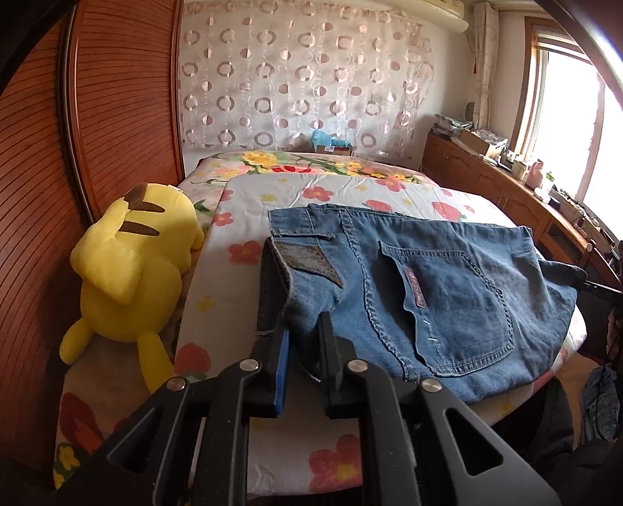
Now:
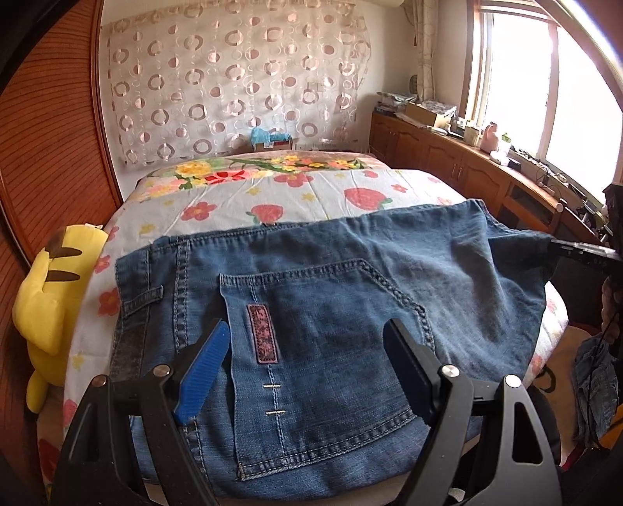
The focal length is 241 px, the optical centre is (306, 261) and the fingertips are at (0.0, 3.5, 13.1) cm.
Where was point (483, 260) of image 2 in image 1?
[534, 269]
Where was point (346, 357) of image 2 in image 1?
[464, 311]
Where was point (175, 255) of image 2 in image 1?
[339, 216]
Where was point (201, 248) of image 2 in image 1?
[357, 217]
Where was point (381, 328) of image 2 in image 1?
[481, 297]
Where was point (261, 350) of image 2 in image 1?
[416, 297]
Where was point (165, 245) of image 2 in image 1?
[324, 208]
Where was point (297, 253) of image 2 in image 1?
[423, 239]
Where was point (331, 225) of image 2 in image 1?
[443, 224]
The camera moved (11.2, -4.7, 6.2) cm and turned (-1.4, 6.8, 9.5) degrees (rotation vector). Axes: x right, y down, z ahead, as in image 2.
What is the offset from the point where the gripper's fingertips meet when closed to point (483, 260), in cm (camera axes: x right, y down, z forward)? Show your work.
In image 1: (534, 269)
Lens distortion: too large to triangulate
Estimated depth ≈ 22.4 cm
Right of the camera ≈ 20.6 cm
Down from the camera ≈ -0.1 cm
Offset = (right, down, depth) − fingertips = (20.6, -0.1, 22.4) − (0.0, 3.5, 13.1) = (20.6, -3.6, 9.3) cm
Is that point where the fingertips would close? no
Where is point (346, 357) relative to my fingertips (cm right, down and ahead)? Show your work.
In image 1: (464, 311)
Lens distortion: too large to triangulate
Estimated depth ≈ 15.3 cm
Right of the camera ≈ 2.7 cm
Down from the camera ≈ 6.5 cm
Offset = (right, down, depth) − fingertips = (2.7, 6.5, 15.3) − (0.0, 3.5, 13.1) = (2.7, 3.0, 2.2) cm
Is that point where the fingertips would close? no
